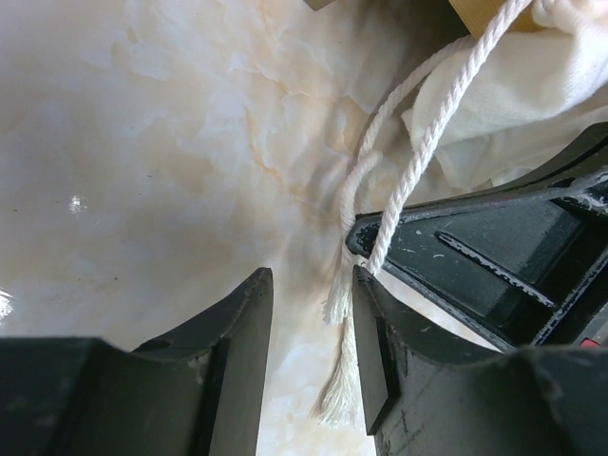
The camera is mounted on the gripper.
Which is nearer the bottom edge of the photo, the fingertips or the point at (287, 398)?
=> the point at (287, 398)
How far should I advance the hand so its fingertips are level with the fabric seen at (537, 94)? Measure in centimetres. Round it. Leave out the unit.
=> 3
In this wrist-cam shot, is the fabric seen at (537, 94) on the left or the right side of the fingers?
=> right
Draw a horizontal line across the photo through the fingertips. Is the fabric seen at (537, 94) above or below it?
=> above
